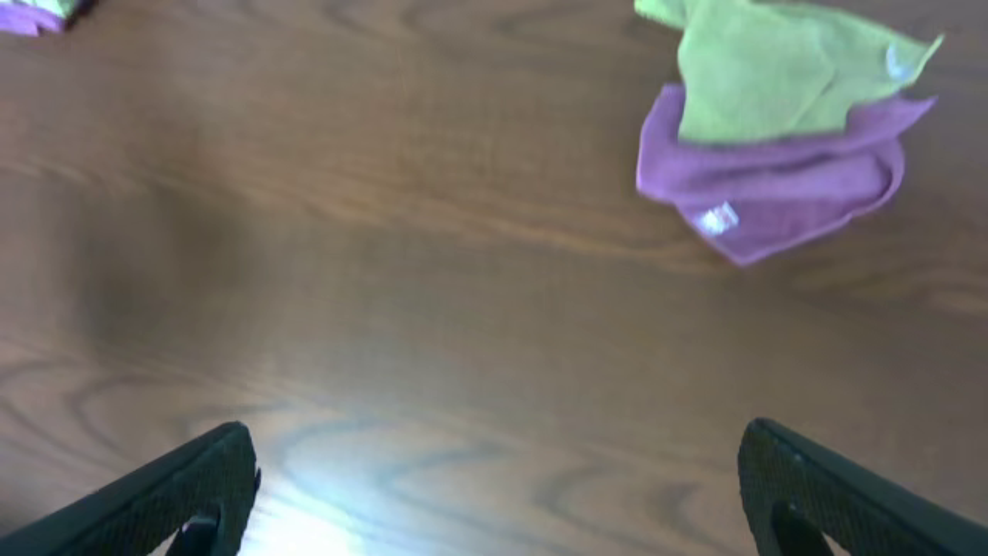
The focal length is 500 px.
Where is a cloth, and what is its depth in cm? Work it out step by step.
Pixel: (763, 195)
Edges: (638, 171), (898, 185)
Size in pixels = sqrt((898 - 638)^2 + (185 - 171)^2) = 260 px
Real size: about 22.4 cm
Depth = focal length * real size / size in pixels = 500 * 22.4 / 260 = 43.1 cm
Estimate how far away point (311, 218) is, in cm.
49.5
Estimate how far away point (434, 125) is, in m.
0.512
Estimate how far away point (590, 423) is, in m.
0.423
